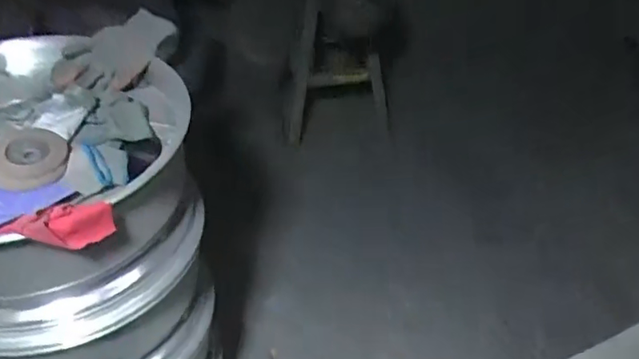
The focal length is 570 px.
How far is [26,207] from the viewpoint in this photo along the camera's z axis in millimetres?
687

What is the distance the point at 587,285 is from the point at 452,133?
0.796 meters

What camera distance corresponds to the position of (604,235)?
6.271 feet

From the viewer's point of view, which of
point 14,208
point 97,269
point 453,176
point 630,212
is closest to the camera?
point 14,208

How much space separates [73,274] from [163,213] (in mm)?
151

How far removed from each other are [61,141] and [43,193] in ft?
0.288

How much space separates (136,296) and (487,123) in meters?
1.193

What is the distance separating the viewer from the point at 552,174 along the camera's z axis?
1.817 meters

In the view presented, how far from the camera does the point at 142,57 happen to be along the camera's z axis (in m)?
0.963

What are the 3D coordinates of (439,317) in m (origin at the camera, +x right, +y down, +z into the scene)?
(0.375, 0.437, 1.773)

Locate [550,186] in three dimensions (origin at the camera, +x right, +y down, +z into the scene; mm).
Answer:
(721, 26, 1825)

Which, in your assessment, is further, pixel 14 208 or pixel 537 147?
pixel 537 147

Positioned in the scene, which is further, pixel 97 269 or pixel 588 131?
pixel 588 131

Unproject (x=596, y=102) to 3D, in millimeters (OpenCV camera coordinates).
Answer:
(814, -220, 1752)

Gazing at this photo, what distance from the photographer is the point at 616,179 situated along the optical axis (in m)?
1.879

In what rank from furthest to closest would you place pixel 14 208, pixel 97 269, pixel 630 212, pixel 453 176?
pixel 630 212 > pixel 453 176 > pixel 97 269 > pixel 14 208

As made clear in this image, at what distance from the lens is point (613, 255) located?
1969 millimetres

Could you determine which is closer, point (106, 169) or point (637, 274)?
point (106, 169)

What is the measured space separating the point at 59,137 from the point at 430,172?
1218 mm

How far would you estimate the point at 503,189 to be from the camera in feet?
5.790

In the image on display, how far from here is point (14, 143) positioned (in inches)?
28.35

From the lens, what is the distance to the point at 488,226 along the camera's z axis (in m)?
1.819

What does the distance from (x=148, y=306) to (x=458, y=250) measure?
1.201 m
